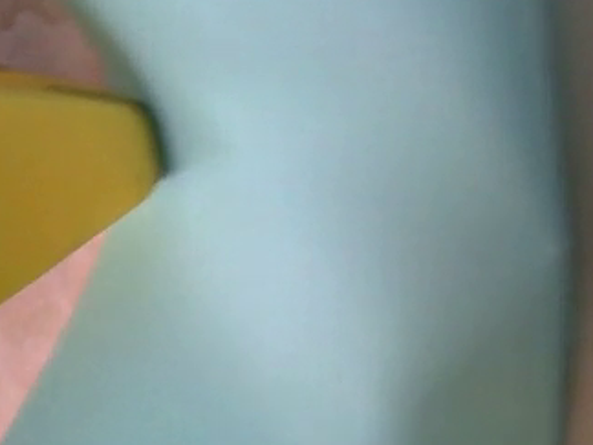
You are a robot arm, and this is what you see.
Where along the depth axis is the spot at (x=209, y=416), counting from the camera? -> It's about 5.2 in away.
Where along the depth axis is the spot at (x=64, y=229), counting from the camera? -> It's about 4.3 in away.
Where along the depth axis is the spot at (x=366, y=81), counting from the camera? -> It's about 3.4 in away.
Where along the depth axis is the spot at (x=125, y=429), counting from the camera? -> It's about 6.4 in away.
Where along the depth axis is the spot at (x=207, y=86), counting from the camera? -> It's about 4.3 in away.
